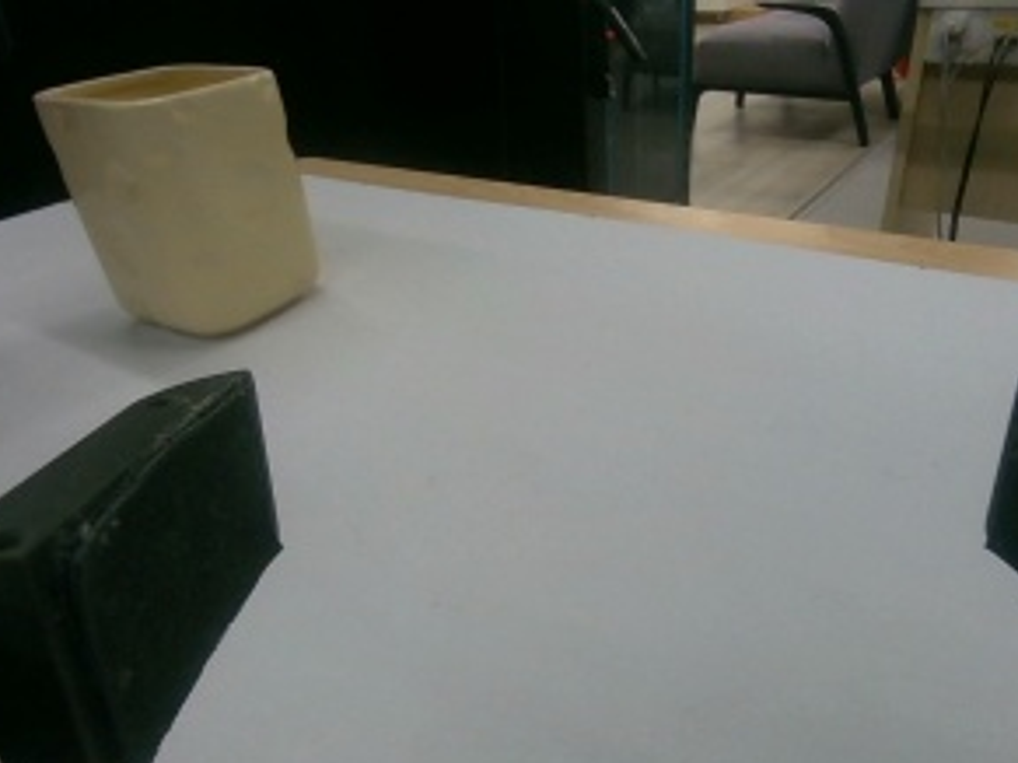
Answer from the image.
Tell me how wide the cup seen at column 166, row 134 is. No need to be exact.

About 4 inches, judging by the image.

